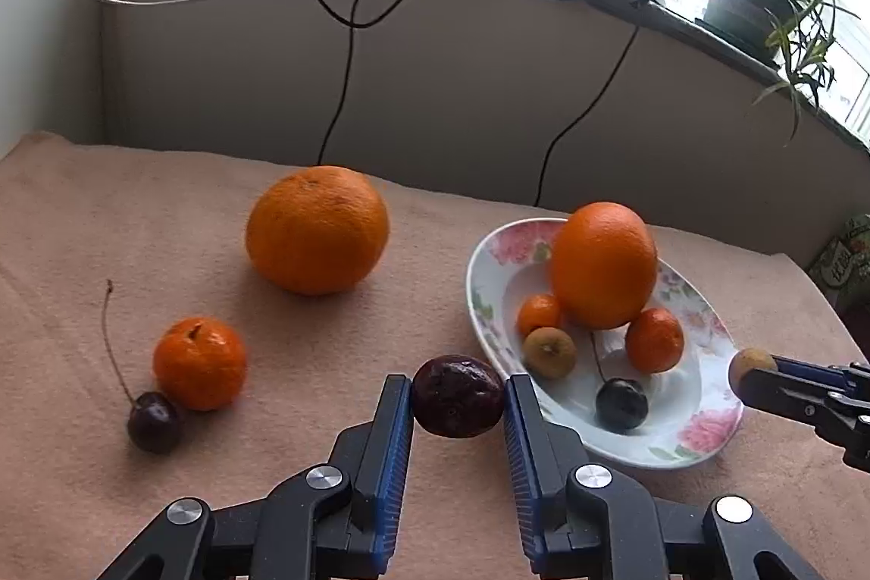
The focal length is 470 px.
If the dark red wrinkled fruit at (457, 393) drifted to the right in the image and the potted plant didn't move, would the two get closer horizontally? yes
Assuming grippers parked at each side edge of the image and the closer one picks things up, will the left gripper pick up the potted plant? no
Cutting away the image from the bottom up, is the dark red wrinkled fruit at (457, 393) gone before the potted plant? yes
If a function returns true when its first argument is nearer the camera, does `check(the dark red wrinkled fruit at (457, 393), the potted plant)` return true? yes
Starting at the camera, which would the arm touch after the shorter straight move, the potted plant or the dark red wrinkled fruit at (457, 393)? the dark red wrinkled fruit
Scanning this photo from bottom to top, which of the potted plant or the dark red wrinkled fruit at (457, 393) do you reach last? the potted plant
